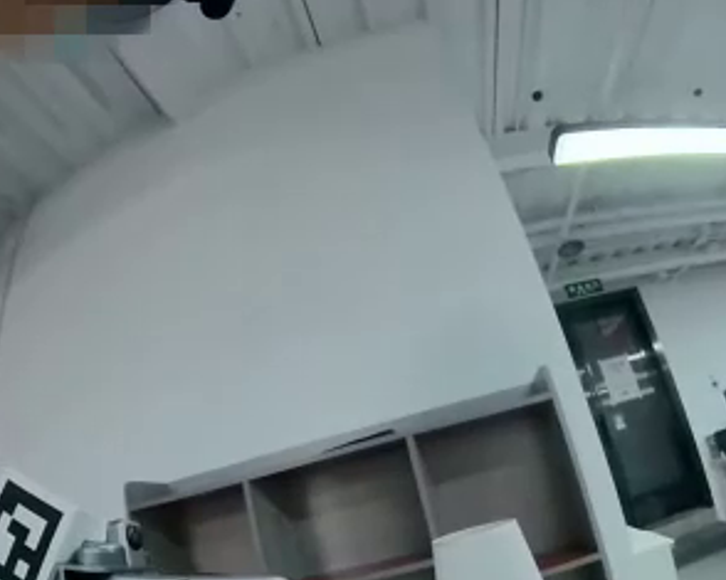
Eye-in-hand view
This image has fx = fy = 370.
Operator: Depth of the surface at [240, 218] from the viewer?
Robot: Roughly 44.7 in
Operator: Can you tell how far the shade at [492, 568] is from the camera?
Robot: Roughly 12.4 in
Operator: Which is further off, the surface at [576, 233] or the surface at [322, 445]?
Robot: The surface at [576, 233]
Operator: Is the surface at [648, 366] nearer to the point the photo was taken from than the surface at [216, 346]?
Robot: No
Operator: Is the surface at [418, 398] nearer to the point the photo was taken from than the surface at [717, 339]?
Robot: Yes
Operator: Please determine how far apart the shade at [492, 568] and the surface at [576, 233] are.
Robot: Roughly 109.0 in
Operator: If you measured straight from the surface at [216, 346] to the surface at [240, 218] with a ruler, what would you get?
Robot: Roughly 15.3 in
